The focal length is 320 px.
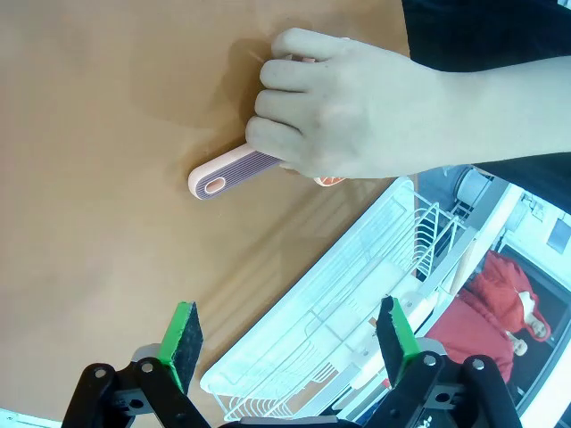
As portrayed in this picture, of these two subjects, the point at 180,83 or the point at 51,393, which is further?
the point at 51,393

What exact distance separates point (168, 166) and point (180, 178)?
0.016 metres

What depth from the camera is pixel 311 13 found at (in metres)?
0.223

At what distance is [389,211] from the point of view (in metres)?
0.464

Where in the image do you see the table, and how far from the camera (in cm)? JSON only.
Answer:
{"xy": [99, 135], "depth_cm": 17.5}

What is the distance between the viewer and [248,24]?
0.197m

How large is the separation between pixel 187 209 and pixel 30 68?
0.161m

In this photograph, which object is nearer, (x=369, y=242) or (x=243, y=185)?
(x=243, y=185)

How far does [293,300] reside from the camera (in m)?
0.422

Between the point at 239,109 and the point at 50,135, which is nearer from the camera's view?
the point at 50,135

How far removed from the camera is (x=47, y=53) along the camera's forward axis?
0.126 meters

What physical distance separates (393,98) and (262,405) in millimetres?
632

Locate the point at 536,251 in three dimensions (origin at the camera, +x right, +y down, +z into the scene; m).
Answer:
(2.766, 0.360, 2.771)

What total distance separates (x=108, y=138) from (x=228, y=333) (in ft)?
0.934

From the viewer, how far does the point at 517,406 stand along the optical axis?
3.234 metres

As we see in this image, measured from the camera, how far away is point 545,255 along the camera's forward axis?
8.861 ft

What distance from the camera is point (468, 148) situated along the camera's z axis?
0.177 meters

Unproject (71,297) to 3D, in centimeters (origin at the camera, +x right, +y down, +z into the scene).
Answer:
(-16.9, 6.2, 21.4)
